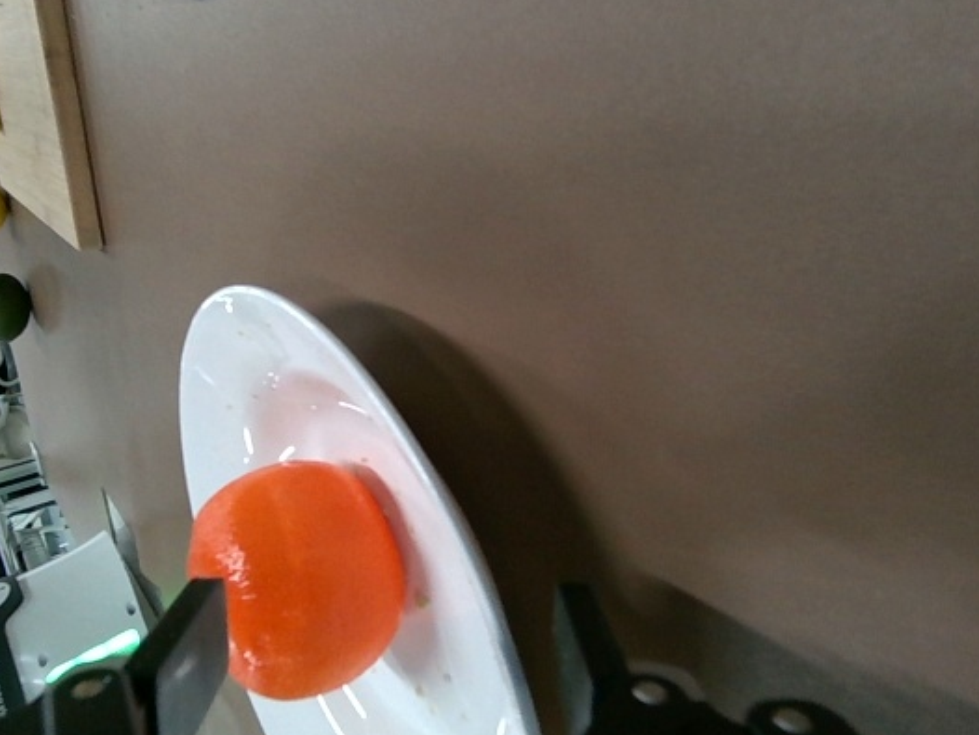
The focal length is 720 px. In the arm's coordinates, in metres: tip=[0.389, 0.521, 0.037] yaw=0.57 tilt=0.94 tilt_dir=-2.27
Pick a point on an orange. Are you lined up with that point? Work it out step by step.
Orange: pixel (298, 542)
Spot straight below the gripper: (523, 544)
Offset right in the picture: about -0.051 m
Offset up in the picture: about -0.010 m
Picture right, in the arm's axes = (cos(yaw), sin(yaw)) = (cos(0.57), sin(0.57)) = (0.842, 0.540)
Picture up, in the arm's axes = (-sin(yaw), cos(yaw)) = (-0.540, 0.842)
Move = offset right * picture right + offset up * picture up = -0.051 * (0.842, 0.540) + (-0.010) * (-0.540, 0.842) = (-0.038, -0.036) m
New position = tip + move = (0.389, 0.521) + (-0.038, -0.036) = (0.351, 0.485) m
Distance to move = sqrt((-0.038)^2 + (-0.036)^2) = 0.052 m
Lined up (within 0.02 m)? 0.052 >= 0.02, so no
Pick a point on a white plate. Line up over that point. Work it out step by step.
White plate: pixel (440, 717)
Spot straight below the gripper: (523, 544)
Offset right in the picture: about -0.027 m
Offset up in the picture: about -0.077 m
Picture right, in the arm's axes = (cos(yaw), sin(yaw)) = (cos(0.57), sin(0.57)) = (0.842, 0.540)
Picture up, in the arm's axes = (-sin(yaw), cos(yaw)) = (-0.540, 0.842)
Move = offset right * picture right + offset up * picture up = -0.027 * (0.842, 0.540) + (-0.077) * (-0.540, 0.842) = (0.019, -0.079) m
New position = tip + move = (0.389, 0.521) + (0.019, -0.079) = (0.408, 0.442) m
Distance to move = sqrt(0.019^2 + (-0.079)^2) = 0.081 m
Lined up to begin with (within 0.02 m)? 0.081 >= 0.02, so no
